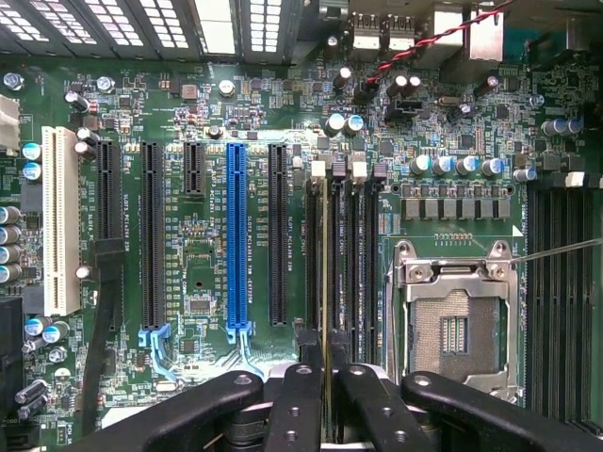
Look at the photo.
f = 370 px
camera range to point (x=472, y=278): 202 millimeters
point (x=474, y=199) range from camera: 202 millimeters
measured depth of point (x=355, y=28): 182 millimeters
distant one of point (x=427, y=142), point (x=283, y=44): point (x=427, y=142)
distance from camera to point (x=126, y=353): 187 millimeters
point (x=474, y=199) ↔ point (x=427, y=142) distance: 40 millimeters
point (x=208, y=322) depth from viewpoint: 191 millimeters
